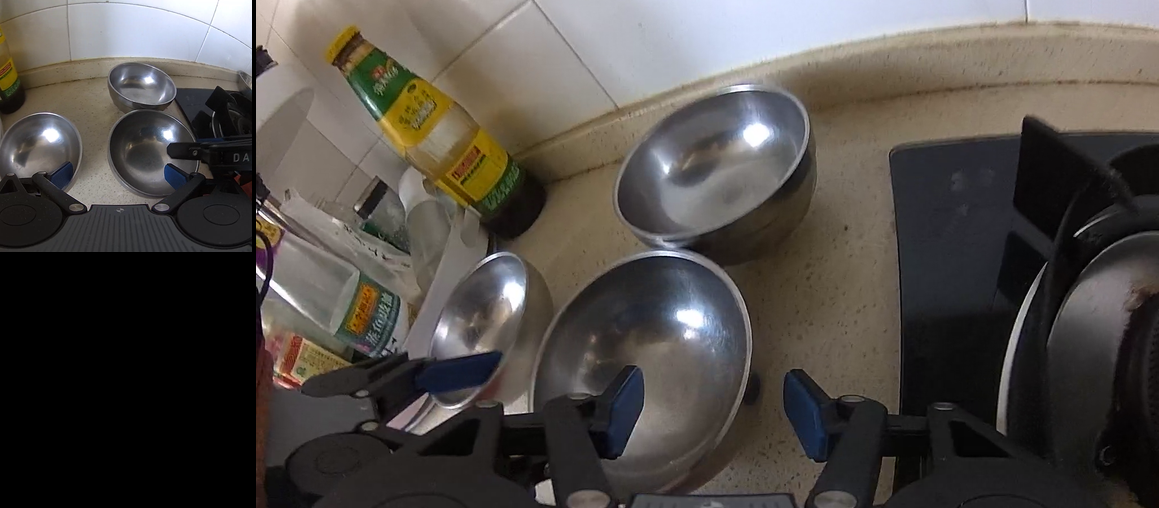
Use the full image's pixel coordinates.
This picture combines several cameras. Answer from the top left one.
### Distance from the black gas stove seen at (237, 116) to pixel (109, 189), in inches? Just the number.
12.5

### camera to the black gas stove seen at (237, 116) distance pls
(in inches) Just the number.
10.5

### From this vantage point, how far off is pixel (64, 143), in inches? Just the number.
7.0

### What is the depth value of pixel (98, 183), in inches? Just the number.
6.9

